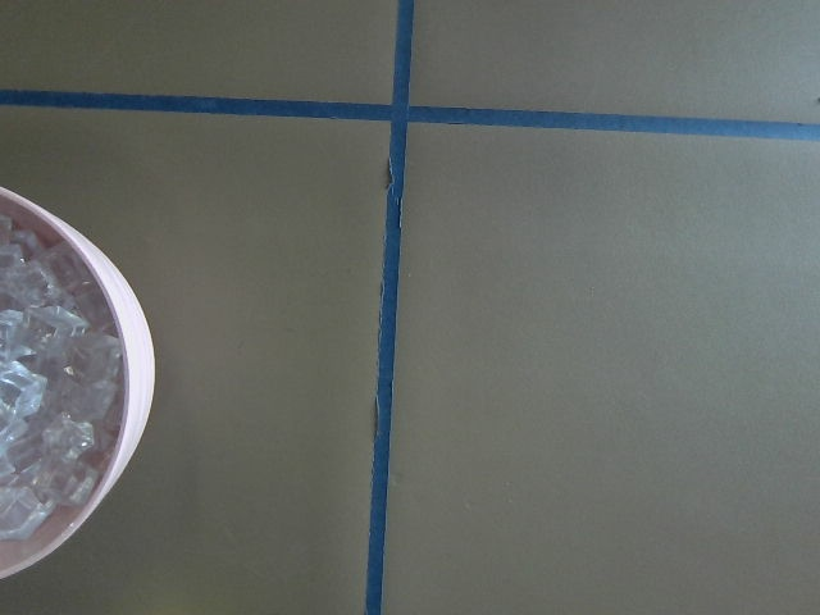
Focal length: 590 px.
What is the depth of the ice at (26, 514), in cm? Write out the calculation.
Actual size ≈ 2.7 cm
Opposite edges: (26, 487), (26, 538)
Size in the image = 538 - 487 = 51 px
Depth = focal length × actual size / size in the image = 590 × 2.7 / 51 = 31.2 cm
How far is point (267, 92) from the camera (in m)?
0.375
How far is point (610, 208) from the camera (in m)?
0.373
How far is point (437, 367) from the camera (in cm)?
37.7
